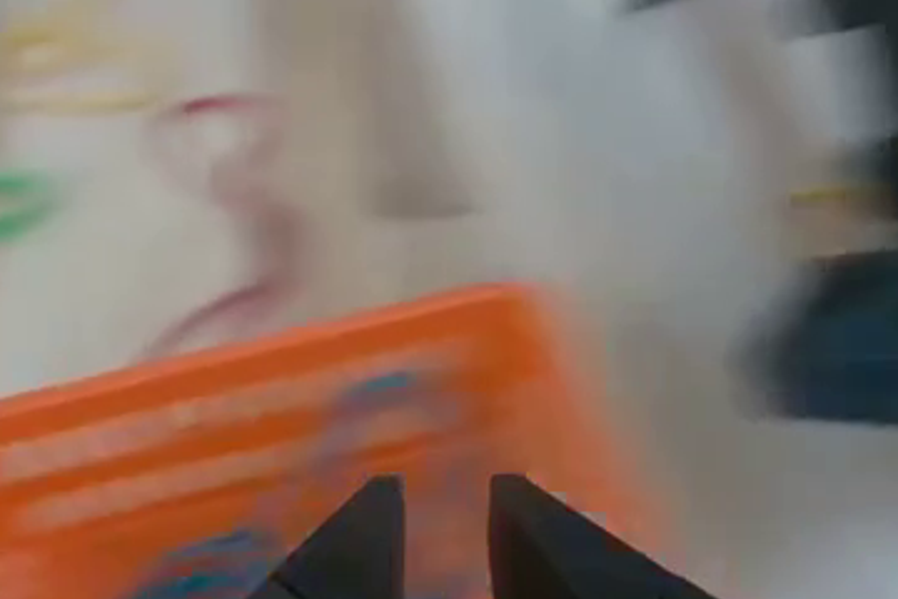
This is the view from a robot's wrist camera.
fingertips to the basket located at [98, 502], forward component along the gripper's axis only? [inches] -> Around 3.5 in forward.
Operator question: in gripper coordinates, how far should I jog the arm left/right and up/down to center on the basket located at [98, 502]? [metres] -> The gripper should go 0.082 m left and 0.051 m down.
